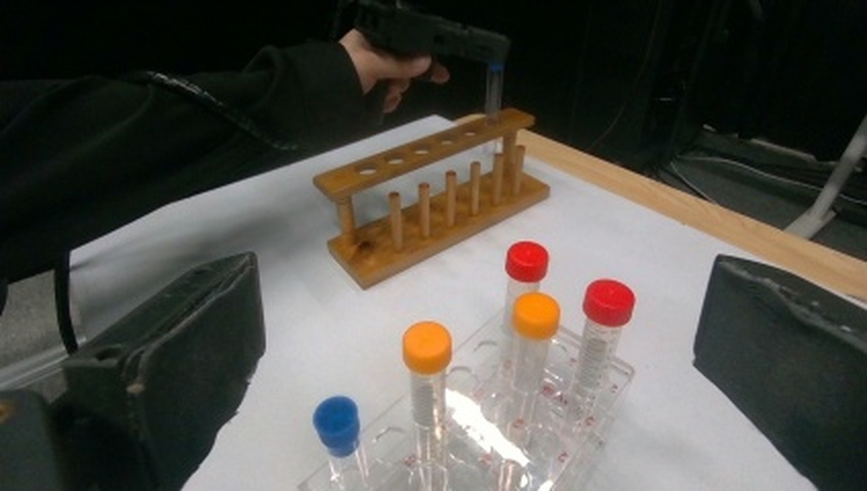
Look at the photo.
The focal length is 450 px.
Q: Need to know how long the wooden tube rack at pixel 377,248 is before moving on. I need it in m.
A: 0.191 m
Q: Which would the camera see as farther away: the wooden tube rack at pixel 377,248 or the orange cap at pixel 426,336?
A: The wooden tube rack
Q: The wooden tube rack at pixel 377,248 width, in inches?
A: 4.1 in
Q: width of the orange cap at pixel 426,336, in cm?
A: 2.0 cm
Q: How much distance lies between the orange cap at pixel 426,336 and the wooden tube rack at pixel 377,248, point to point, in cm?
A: 23.1 cm
